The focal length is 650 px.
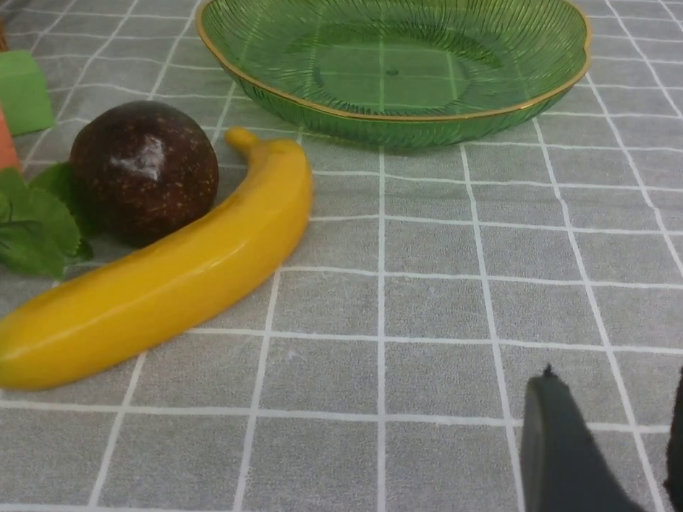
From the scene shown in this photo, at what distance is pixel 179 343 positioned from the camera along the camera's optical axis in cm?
27.7

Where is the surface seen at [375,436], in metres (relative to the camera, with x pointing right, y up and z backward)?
(0.013, -0.068, -0.244)

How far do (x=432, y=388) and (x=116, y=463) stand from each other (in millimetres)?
121

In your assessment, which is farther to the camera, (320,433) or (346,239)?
(346,239)

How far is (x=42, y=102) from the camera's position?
38.7 cm

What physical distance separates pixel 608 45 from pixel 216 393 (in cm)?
40.7

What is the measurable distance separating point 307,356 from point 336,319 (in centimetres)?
2.4

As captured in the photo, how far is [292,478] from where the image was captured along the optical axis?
9.13 inches

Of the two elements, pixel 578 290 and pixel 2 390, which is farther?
pixel 578 290

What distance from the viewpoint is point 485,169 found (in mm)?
374

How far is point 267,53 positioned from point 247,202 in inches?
8.62

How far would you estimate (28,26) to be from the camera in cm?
50.2

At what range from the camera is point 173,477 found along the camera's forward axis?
9.14 inches

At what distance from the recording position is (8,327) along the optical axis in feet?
0.817

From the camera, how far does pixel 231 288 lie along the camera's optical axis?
0.278m

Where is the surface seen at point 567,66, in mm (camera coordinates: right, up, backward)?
(142, 120, -412)

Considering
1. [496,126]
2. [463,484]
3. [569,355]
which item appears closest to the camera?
[463,484]

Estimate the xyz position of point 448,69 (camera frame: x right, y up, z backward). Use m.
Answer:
(0.076, 0.133, -0.469)

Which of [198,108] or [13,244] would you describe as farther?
[198,108]

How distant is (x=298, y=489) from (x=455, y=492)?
0.180ft

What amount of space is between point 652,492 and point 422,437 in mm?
82

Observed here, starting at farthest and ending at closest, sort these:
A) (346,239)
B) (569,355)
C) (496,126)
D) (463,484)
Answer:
1. (496,126)
2. (346,239)
3. (569,355)
4. (463,484)

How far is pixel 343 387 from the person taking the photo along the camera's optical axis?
26.0cm
